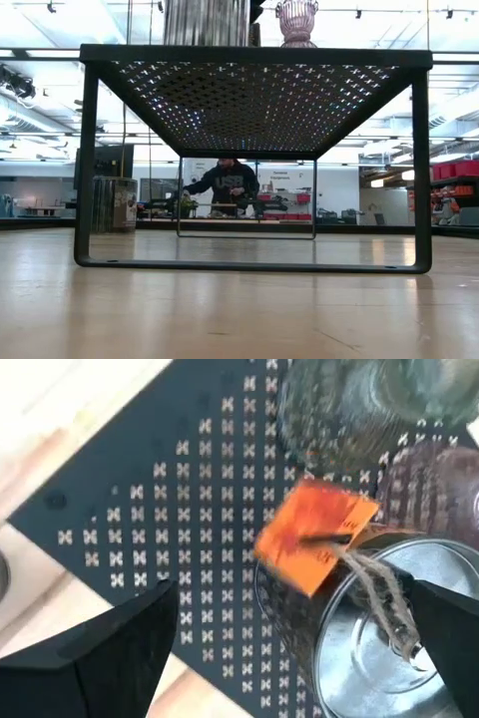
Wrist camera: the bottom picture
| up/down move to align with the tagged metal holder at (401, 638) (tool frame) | down: 11mm |
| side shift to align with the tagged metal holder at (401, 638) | right: 34mm |
